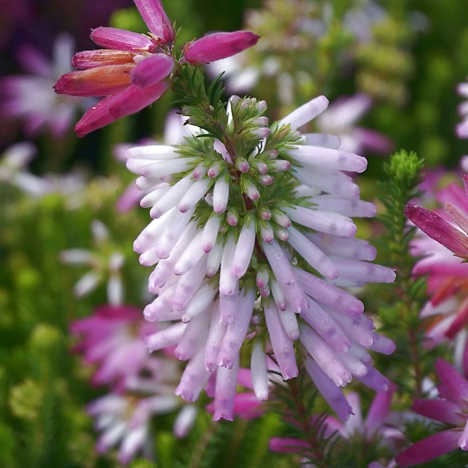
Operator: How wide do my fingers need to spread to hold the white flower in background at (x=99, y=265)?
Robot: 1 in
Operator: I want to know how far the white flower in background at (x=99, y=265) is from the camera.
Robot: 16 in
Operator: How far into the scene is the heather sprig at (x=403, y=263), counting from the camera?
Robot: 10 in
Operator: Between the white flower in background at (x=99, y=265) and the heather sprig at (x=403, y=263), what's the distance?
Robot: 7 in
